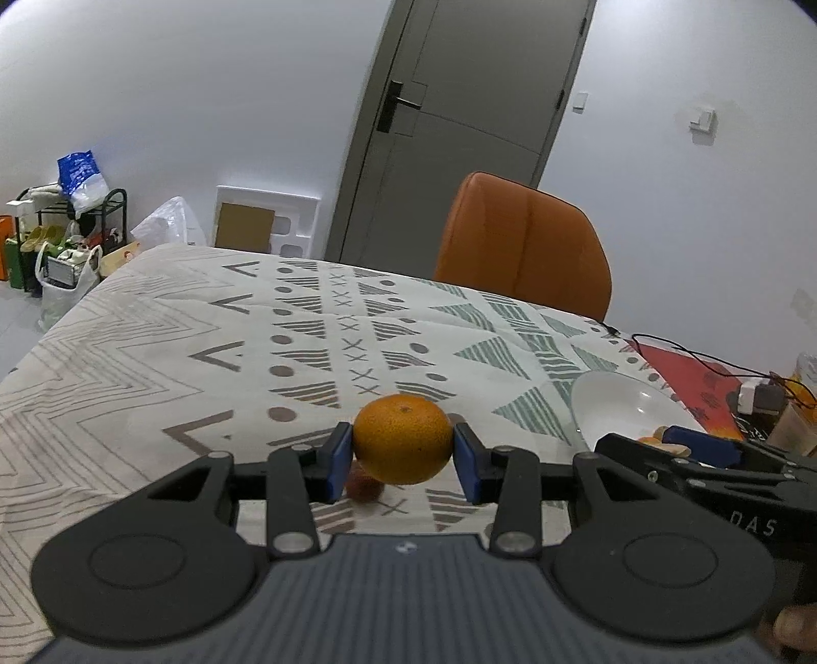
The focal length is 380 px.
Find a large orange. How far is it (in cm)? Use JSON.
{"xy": [401, 434], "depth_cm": 13.2}
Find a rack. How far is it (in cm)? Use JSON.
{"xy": [115, 201], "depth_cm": 127.3}
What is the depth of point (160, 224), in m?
1.248
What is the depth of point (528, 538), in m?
0.061
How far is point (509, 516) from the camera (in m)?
0.068
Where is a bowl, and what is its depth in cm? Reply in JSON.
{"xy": [608, 402], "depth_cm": 33.6}
